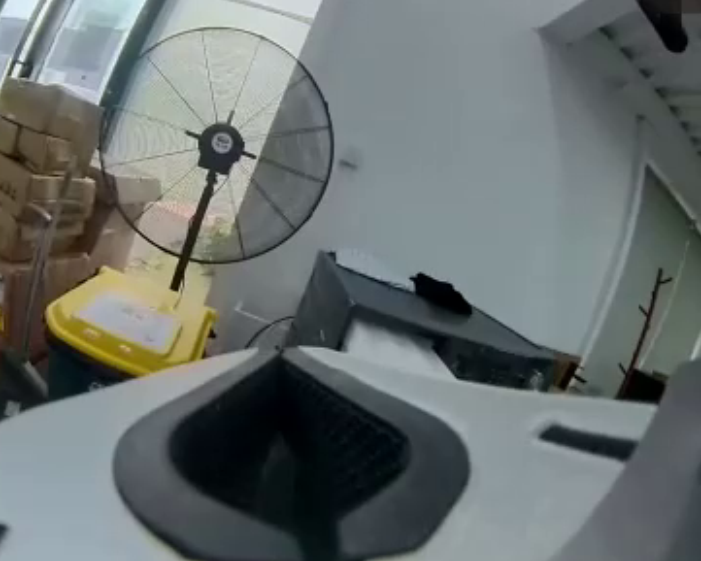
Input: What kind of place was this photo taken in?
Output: It looks like an indoor storage or work area with pale walls.
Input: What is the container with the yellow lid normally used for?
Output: It is normally used for holding rubbish or recycling.
Input: Say how far the standing fan at (224, 144) is from the spot at pixel (282, 197). (Unit: cm) Just the number.
Output: 27.3
Input: The spot at pixel (59, 282) is how far from the spot at pixel (424, 356)? (Unit: cm) Just the number.
Output: 115.2
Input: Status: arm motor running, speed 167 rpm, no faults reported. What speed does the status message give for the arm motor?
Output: The arm motor speed is 167 rpm.
Input: Are the camera and the standing fan at (224, 144) less than 40 centimeters apart? (Y/N)
Output: N
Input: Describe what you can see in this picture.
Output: A tilted view over a white and black device shows a large round fan, stacked cardboard boxes, a bin with a yellow lid and a dark cabinet-like object against a pale wall.
